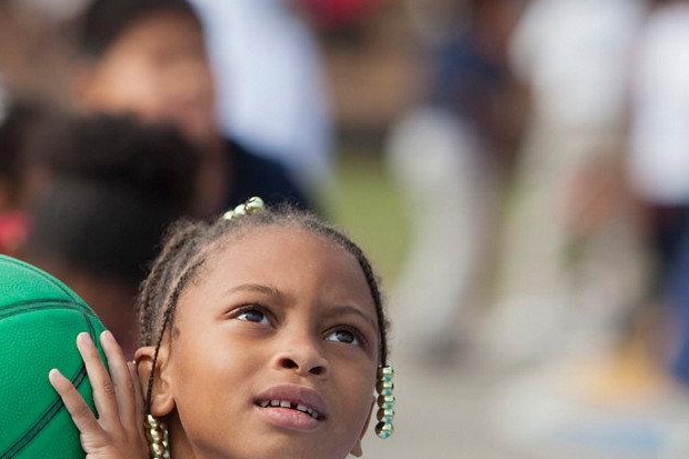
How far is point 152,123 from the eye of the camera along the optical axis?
7.35 meters

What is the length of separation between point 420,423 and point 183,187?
14.1 meters

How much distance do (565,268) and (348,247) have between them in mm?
22250

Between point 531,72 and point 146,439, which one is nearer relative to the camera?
point 146,439

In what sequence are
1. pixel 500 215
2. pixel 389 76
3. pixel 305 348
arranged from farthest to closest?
pixel 389 76
pixel 500 215
pixel 305 348

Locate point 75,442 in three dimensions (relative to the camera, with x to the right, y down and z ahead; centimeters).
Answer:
(-32, 25, 463)

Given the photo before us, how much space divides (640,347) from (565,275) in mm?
1778

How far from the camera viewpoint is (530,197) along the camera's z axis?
90.2ft

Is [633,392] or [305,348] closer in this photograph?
[305,348]

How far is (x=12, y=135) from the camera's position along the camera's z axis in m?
9.07

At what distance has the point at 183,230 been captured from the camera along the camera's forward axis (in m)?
5.14

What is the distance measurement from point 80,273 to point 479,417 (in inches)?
594

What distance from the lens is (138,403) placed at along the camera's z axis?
4727 mm

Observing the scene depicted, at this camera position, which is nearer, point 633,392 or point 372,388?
point 372,388

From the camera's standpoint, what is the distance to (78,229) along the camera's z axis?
6.61 metres

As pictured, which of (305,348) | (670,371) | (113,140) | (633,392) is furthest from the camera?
(633,392)

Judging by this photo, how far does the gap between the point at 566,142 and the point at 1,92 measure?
55.7ft

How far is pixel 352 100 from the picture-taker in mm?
42938

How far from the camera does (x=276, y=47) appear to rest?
54.1ft

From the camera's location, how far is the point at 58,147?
23.6ft

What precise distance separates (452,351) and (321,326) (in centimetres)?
1970

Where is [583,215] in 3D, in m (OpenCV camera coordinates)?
(1.50, -0.09, 24.88)

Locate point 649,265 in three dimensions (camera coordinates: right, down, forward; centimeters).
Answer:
(181, 21, 2347)
